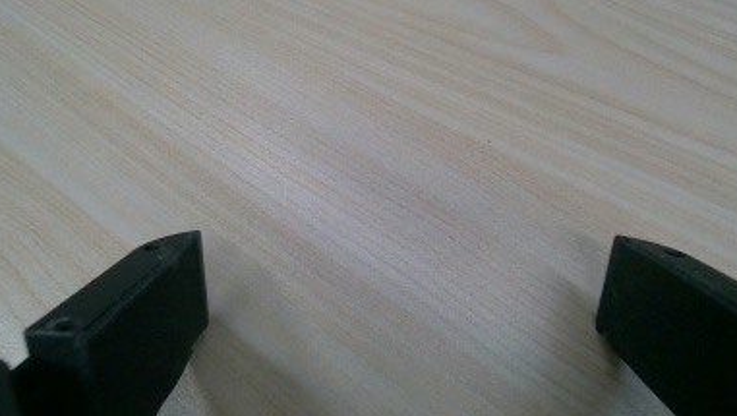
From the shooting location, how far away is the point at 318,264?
0.10m

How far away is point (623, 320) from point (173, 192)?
110 mm

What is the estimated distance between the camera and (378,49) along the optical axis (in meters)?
0.14

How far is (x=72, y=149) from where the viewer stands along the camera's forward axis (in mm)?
120

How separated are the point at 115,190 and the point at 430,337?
0.303 feet

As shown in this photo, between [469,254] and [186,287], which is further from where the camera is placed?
[469,254]

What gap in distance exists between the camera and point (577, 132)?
126 millimetres

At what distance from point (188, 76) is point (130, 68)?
0.066 ft

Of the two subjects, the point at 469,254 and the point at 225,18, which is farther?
the point at 225,18

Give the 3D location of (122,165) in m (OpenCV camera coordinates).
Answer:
(-0.070, -0.012, 0.117)

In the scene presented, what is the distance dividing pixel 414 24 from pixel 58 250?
0.13 meters

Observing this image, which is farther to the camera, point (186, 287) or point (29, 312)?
point (29, 312)

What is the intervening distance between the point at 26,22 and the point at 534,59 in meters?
0.18

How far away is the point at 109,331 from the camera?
0.05m

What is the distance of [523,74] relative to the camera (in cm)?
13.7

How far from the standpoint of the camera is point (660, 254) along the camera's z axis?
0.241 ft

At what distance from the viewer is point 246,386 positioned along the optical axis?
91mm

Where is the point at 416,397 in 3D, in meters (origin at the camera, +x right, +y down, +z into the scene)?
(0.011, 0.041, 0.091)

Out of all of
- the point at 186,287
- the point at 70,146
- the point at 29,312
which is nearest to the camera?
the point at 186,287

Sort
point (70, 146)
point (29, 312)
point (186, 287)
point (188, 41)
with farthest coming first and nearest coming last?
point (188, 41) → point (70, 146) → point (29, 312) → point (186, 287)

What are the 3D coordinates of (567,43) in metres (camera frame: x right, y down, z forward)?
(0.067, -0.056, 0.144)

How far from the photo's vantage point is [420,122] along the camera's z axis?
0.416ft

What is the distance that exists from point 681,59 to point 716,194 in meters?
0.05
